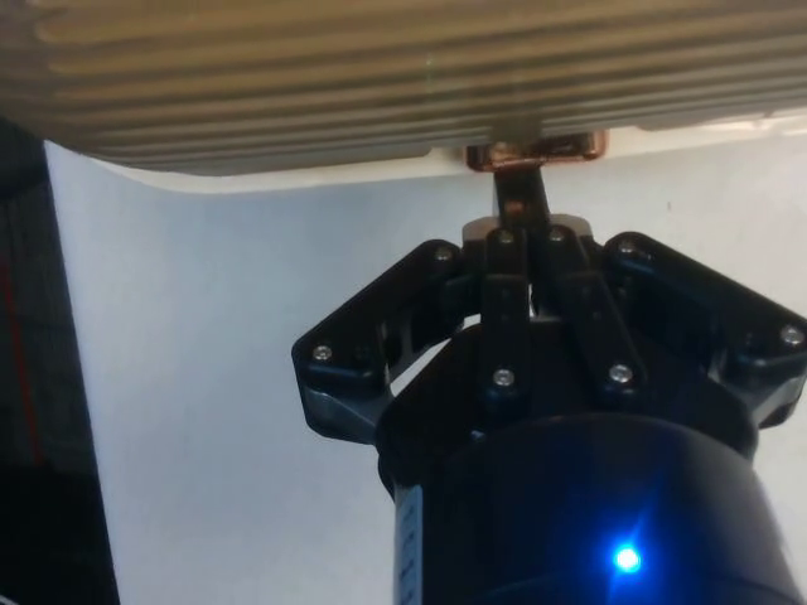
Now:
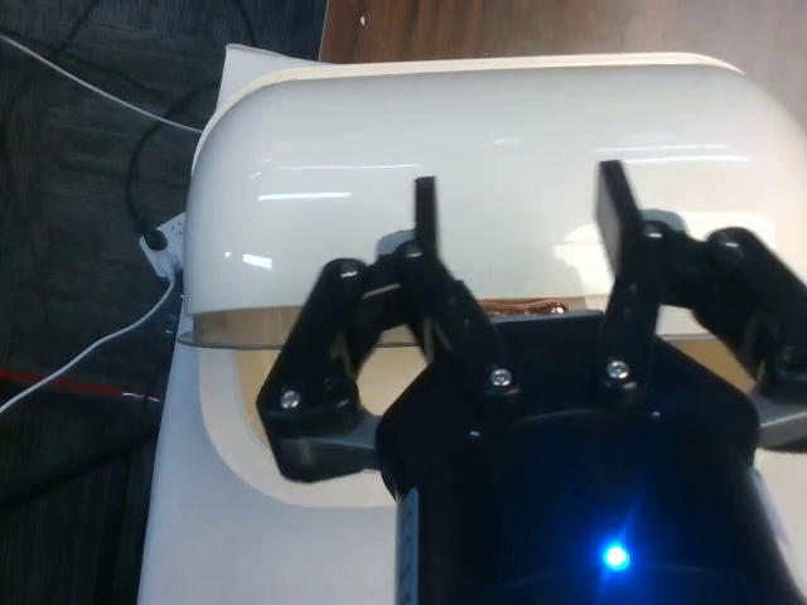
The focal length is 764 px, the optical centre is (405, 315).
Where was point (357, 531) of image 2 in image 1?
[339, 219]
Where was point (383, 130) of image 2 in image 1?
out of view
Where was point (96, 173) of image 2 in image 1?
out of view
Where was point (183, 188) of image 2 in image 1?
out of view
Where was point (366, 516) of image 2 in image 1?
[349, 197]
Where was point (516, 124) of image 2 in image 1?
out of view
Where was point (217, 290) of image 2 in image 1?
out of view
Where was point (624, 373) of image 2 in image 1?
moved
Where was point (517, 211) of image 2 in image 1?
out of view
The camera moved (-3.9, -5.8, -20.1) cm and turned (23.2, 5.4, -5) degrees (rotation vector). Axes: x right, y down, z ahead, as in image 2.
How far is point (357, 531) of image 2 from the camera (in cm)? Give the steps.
Match in image 1: (339, 219)
Lens distortion: small
Corrected for the turn = (339, 219) rotated by (-23.2, -5.4, 5) degrees = (257, 526)
Parallax in x = 257 - 357 = -100 px
Pixels from centre = 257 - 405 = -148 px
Depth = (focal length * move right - pixels from centre * move ahead) / parallax = (764 * (-3.9) - (-148) * (-20.1)) / (-100) = (-2979.6 - 2974.8) / (-100) = -5954.4 / (-100) = 59.5 cm
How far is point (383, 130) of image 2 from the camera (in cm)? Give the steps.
Match in image 1: out of view, so can't triangulate
Estimated depth ≈ 35.2 cm
